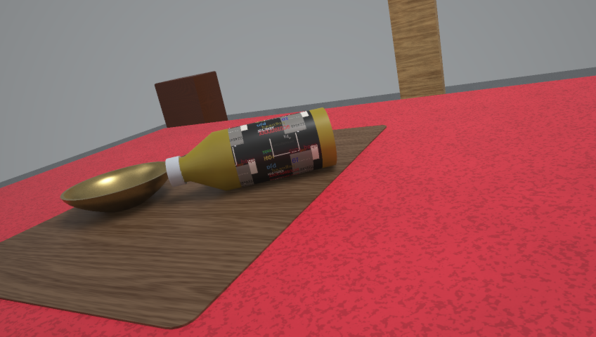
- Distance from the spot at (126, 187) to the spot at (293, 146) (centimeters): 22.2
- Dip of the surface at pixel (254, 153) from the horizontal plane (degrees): 77
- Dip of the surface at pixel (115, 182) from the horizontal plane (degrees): 42
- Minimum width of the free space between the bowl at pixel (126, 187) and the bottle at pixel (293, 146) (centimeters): 0.7
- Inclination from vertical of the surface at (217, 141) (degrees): 52
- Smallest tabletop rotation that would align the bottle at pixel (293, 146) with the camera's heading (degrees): 85
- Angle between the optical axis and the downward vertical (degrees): 74
